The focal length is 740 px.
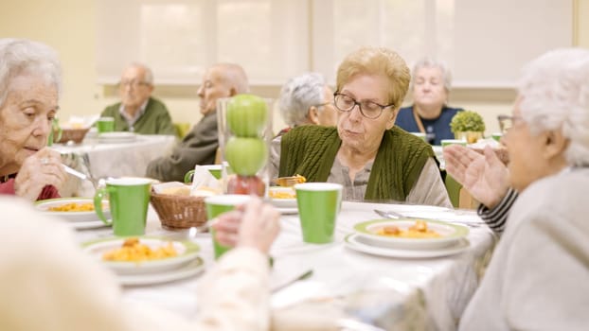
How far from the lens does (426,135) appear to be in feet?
15.3

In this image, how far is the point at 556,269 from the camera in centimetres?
130

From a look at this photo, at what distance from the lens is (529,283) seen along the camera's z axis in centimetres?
130

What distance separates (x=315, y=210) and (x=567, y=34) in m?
4.37

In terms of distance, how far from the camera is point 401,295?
1.26 m

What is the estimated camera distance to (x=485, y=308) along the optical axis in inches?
54.1

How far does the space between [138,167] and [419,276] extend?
3572mm

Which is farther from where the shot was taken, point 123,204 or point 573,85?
point 123,204

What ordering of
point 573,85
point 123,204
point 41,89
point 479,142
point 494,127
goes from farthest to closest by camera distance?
point 494,127 > point 479,142 > point 41,89 > point 123,204 > point 573,85

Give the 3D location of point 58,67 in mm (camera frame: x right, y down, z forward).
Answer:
(-694, -288, 2168)

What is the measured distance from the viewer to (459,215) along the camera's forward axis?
1942mm

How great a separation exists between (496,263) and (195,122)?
18.5 ft

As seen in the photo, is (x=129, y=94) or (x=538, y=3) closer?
(x=538, y=3)

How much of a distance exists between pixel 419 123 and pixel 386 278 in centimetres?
389

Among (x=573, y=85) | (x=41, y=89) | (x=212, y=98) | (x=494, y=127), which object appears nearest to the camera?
(x=573, y=85)

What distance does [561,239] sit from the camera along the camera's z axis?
1305 mm

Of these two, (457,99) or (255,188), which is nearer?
(255,188)

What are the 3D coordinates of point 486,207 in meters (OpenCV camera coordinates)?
(0.46, 0.10, 1.75)

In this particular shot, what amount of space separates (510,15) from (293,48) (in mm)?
1781

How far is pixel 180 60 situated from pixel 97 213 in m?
5.25

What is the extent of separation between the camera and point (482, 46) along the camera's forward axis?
5.58 metres

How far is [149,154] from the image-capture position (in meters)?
4.92

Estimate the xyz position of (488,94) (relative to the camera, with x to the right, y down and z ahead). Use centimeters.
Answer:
(149, -55, 569)
